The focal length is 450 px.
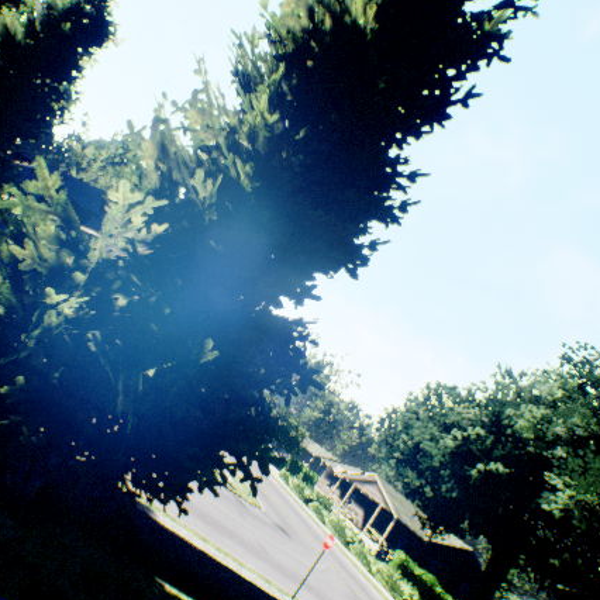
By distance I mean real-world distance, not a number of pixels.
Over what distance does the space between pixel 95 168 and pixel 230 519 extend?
60.3 m

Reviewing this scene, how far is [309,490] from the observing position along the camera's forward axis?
4403 cm

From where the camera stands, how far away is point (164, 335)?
6.55 meters

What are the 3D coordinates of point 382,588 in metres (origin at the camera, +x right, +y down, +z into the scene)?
(5.38, 19.29, 31.22)

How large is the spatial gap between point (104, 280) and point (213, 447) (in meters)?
3.52

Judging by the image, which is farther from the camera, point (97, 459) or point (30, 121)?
point (30, 121)

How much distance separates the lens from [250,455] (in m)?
7.72

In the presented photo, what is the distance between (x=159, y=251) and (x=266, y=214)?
85.0 inches

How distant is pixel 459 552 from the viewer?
49.2 m

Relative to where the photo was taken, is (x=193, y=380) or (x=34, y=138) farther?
(x=34, y=138)

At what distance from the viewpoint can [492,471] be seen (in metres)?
28.9

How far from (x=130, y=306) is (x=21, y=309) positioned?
5.75 ft

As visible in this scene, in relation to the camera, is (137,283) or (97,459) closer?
(97,459)

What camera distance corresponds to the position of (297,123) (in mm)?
9471

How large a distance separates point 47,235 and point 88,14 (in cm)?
2079

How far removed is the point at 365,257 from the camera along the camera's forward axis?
1071 centimetres

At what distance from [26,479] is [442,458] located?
3021cm

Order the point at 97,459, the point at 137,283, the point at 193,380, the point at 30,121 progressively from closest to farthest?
the point at 97,459 < the point at 137,283 < the point at 193,380 < the point at 30,121

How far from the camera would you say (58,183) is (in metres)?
6.40

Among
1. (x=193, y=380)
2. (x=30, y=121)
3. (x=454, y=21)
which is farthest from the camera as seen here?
(x=30, y=121)

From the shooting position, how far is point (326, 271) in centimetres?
834

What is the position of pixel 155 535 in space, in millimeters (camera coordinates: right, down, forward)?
(-3235, 5220, 9891)

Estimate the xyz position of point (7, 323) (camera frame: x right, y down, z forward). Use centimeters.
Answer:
(-454, 36, 665)
